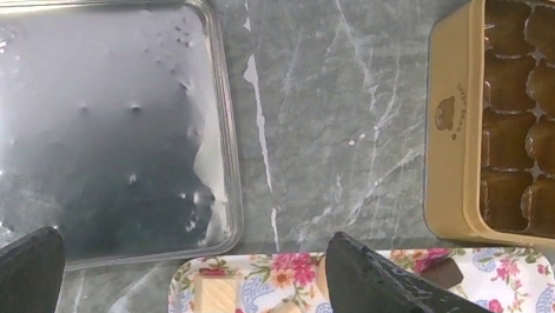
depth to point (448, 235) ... 39 centimetres
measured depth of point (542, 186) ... 38 centimetres
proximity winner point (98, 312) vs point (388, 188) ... Point (98, 312)
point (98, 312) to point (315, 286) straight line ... 15 centimetres
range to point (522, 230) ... 37 centimetres
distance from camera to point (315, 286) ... 36 centimetres
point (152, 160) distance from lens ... 34 centimetres
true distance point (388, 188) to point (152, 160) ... 18 centimetres
